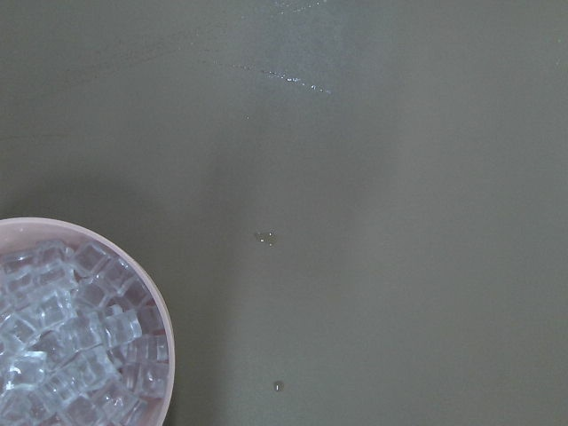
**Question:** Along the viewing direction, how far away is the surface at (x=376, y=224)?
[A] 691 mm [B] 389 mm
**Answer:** [B] 389 mm

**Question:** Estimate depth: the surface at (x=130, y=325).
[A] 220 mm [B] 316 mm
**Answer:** [B] 316 mm

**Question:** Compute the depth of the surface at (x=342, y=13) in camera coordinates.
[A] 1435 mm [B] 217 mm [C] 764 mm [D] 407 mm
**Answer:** [D] 407 mm

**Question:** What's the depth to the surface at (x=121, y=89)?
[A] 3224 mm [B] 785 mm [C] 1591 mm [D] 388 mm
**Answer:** [D] 388 mm

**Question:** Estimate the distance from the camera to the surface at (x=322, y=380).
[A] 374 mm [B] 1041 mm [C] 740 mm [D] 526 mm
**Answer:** [A] 374 mm

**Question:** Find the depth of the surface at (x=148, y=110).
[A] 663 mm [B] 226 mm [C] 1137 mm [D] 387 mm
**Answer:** [D] 387 mm

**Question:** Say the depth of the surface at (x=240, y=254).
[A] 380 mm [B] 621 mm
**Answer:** [A] 380 mm

